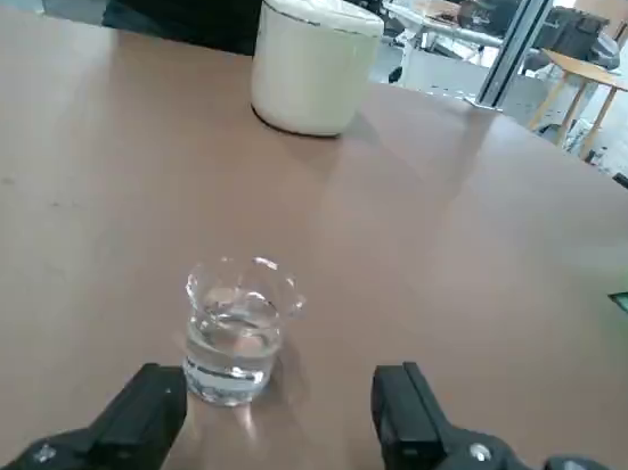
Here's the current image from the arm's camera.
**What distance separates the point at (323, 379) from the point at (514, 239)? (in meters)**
0.288 meters

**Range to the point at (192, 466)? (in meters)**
0.186 meters

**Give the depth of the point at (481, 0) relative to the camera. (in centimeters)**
245.7 centimeters

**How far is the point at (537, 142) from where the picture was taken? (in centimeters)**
77.2 centimeters

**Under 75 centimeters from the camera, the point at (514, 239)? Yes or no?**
yes

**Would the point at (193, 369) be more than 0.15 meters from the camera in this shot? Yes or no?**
yes

